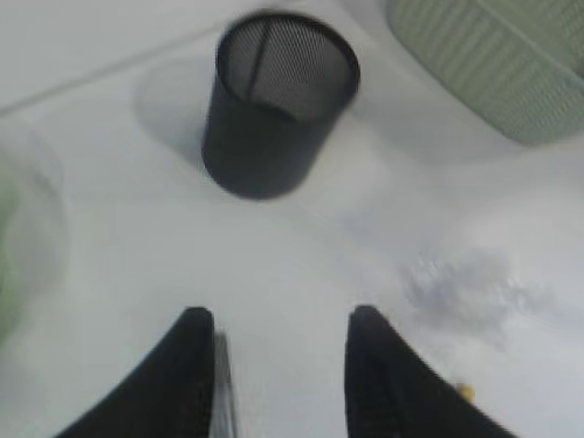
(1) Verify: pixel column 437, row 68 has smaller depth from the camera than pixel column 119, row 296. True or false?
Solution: false
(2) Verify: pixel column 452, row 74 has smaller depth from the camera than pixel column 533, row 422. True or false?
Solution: false
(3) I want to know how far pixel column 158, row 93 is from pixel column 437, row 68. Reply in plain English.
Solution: approx 21.9 centimeters
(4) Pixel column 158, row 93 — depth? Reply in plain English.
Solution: 40.9 centimeters or so.
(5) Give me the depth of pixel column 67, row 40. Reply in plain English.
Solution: Its depth is about 41.1 centimeters.
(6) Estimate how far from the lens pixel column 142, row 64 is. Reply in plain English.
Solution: The depth is 41.6 centimeters.
